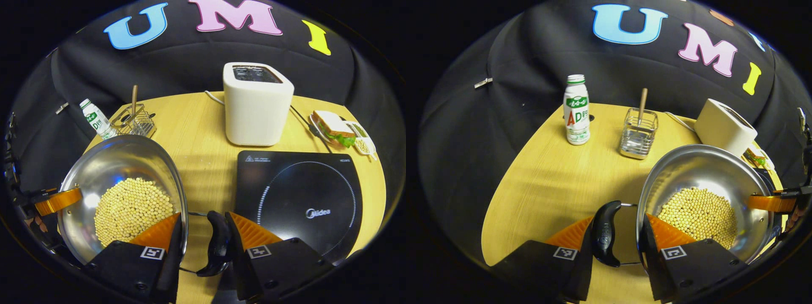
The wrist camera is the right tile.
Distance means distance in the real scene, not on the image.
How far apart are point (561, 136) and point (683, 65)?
61.3cm

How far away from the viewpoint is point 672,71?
1.495ft

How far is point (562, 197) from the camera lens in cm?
21.4

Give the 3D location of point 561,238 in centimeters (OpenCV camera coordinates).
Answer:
(-3.8, 7.4, 7.9)

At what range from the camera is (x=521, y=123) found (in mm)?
560

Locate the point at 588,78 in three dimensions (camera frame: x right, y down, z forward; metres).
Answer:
(-0.095, -0.363, 0.503)

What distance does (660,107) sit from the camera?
60.7 centimetres

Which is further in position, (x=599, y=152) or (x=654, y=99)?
(x=654, y=99)

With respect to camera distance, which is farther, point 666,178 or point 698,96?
point 698,96

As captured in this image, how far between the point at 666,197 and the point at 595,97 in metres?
0.559

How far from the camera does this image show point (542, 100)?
0.533 m

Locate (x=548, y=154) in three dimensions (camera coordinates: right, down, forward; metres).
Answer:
(-0.137, 0.006, 0.288)

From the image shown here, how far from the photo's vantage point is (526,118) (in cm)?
56.5

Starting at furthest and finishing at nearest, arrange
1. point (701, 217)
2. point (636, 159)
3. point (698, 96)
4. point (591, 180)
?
point (698, 96) → point (636, 159) → point (591, 180) → point (701, 217)

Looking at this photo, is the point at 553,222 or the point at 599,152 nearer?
the point at 553,222

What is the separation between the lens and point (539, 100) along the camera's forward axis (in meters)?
0.531

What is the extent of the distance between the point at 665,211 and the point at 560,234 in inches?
5.98

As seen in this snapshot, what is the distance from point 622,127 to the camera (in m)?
0.406

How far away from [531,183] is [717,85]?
2.856 feet

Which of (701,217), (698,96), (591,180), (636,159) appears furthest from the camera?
(698,96)

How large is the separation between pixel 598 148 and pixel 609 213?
22.5cm

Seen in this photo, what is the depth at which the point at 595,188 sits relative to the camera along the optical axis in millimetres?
239

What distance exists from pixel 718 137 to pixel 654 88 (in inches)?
15.09
